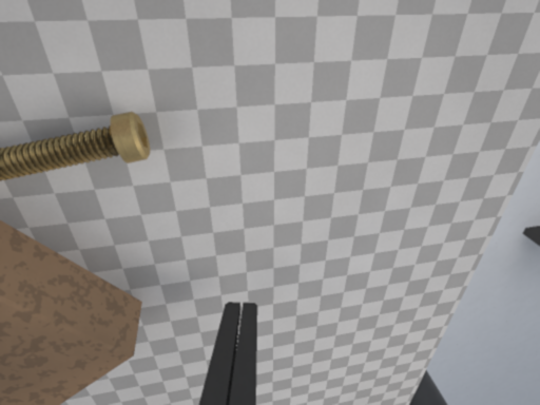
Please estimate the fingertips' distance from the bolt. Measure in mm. 76
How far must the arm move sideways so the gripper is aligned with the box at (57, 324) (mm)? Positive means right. -48
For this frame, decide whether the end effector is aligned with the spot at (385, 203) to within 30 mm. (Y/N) N.
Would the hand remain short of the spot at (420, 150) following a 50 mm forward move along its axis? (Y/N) N.
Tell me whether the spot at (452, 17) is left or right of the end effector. right
